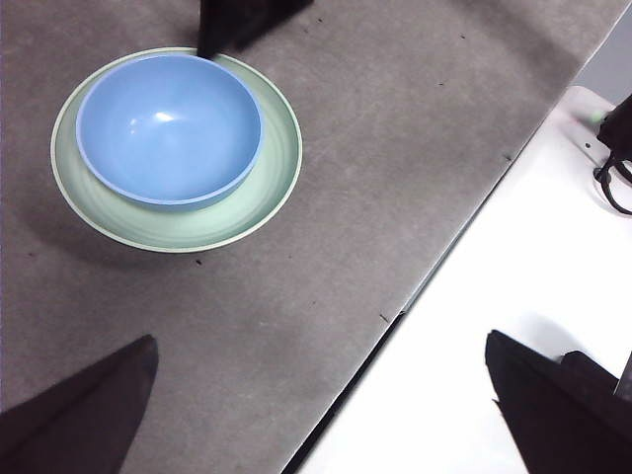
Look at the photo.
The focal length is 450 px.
Q: To move the green plate @ (220, 224) to the centre of the picture, should it be slid left or right?
A: right
Q: Which border of the image, right or left, is farther from the blue bowl @ (170, 125)?
A: right
